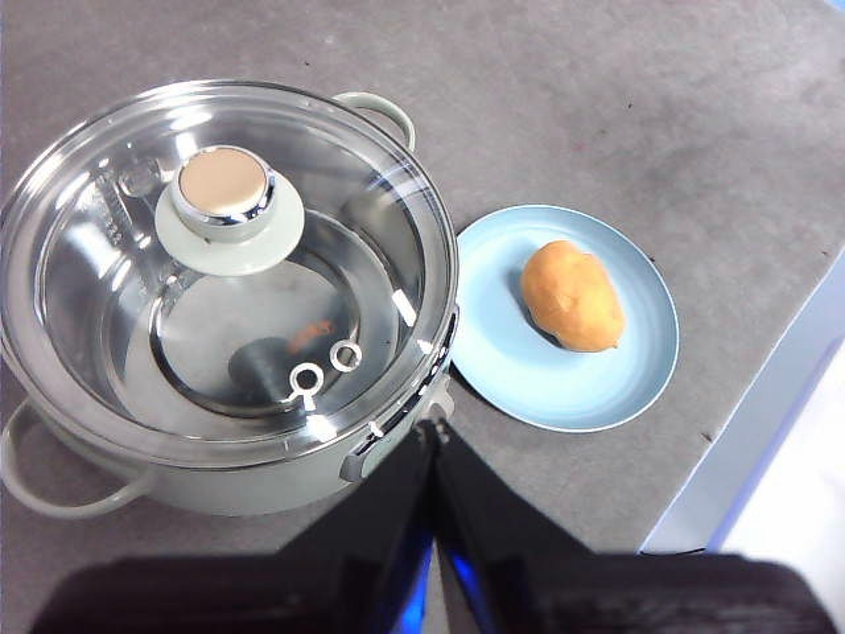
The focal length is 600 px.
Does the lid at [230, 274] appear somewhere other than left of the photo's centre? No
To move the lid away from the middle of the image, do I slide it left or right? Left
Would panning the wrist camera slightly left bring the round knob nearer the image centre? Yes
Moving the round knob which way, left or right, would make it more off-centre in the picture? Left
